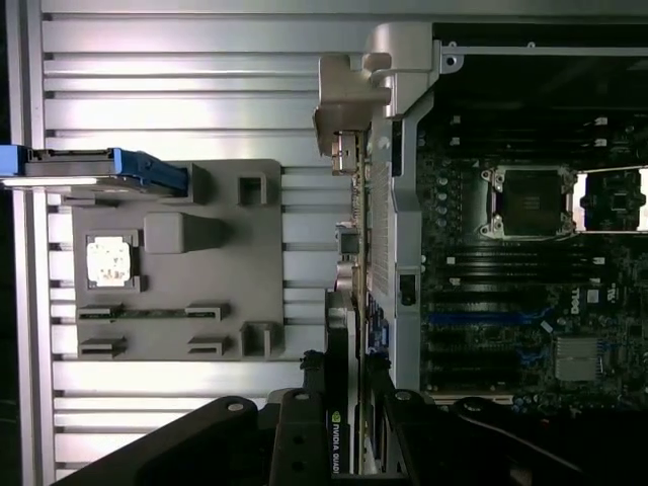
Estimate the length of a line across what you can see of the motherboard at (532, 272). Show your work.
Real size: about 30.9 cm
Endpoints: (532, 109), (532, 412)
Size in pixels = 412 - 109 = 303 px
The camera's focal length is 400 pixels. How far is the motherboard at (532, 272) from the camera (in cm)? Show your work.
Distance = focal length * real size / size in pixels = 400 * 30.9 / 303 = 40.8 cm
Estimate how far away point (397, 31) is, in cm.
24.8
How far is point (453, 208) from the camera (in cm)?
40.0
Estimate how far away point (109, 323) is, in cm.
39.3
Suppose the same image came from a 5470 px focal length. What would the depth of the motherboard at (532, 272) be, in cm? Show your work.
Distance = focal length * real size / size in pixels = 5470 * 30.9 / 303 = 557.8 cm
